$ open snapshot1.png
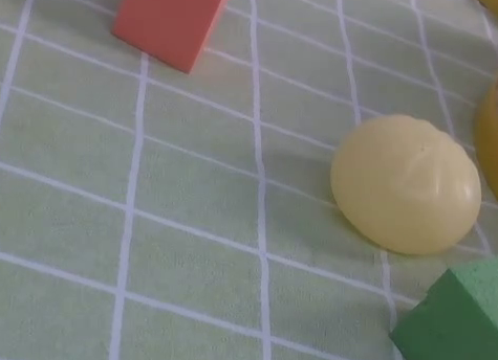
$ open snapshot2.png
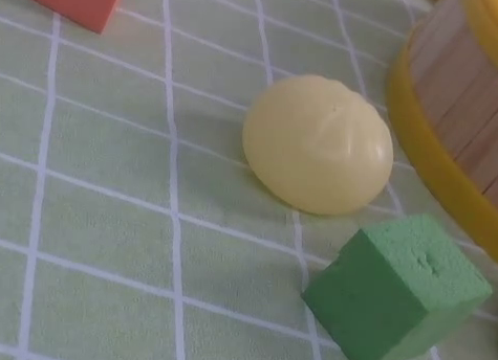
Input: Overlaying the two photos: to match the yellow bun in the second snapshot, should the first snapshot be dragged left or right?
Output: left
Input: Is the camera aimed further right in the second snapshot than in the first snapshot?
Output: yes
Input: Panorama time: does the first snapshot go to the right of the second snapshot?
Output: no
